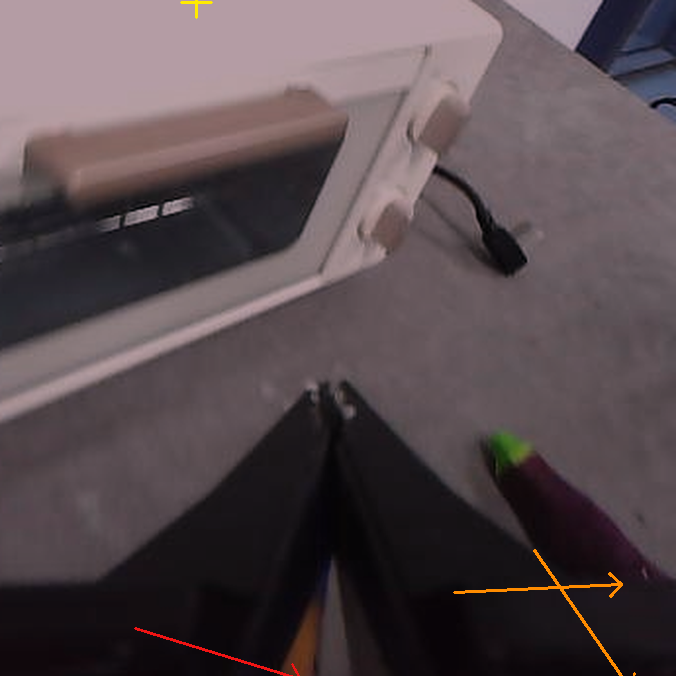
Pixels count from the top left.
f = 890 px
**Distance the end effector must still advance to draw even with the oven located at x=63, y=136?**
~7.9 inches.

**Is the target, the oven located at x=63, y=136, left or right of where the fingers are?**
Left.

